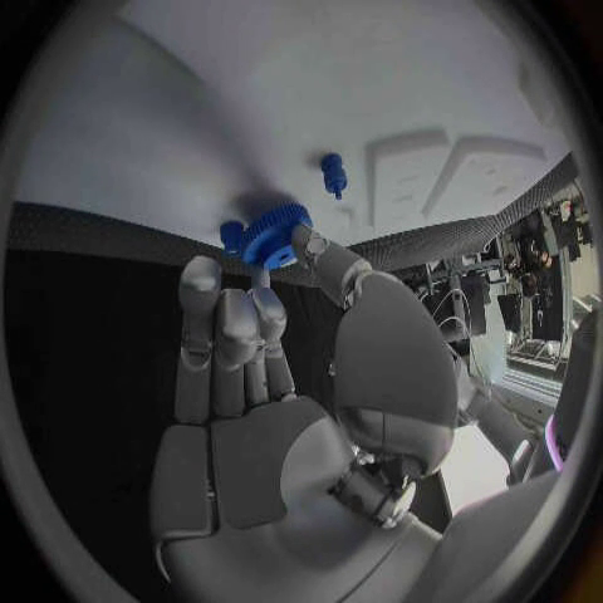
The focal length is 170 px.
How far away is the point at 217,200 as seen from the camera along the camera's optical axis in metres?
0.106

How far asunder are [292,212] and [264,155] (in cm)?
4.0

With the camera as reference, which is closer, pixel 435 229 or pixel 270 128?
pixel 270 128

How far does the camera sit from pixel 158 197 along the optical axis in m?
0.082

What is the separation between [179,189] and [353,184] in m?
0.122

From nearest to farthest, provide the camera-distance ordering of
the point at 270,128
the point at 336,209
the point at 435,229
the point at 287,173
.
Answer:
1. the point at 270,128
2. the point at 287,173
3. the point at 336,209
4. the point at 435,229

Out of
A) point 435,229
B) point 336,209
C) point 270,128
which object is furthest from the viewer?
point 435,229

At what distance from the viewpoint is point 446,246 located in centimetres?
32.1

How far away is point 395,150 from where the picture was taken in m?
0.074

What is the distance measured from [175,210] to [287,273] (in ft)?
0.909

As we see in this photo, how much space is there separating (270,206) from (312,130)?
0.219 ft

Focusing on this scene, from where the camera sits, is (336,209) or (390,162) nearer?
(390,162)

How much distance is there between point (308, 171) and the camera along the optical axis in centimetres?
9.8

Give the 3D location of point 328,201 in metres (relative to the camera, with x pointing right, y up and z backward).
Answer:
(0.027, 0.068, -0.134)

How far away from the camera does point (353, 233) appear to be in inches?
8.19

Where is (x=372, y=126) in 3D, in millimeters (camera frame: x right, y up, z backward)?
(40, 74, -66)

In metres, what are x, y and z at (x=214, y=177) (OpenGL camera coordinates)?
(-0.050, 0.061, -0.086)

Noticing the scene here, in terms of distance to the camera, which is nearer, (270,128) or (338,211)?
(270,128)

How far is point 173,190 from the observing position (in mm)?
83

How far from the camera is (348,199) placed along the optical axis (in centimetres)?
13.2

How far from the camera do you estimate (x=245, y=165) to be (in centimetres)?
8.4

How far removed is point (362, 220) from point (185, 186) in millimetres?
171

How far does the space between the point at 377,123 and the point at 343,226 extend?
12.3 cm
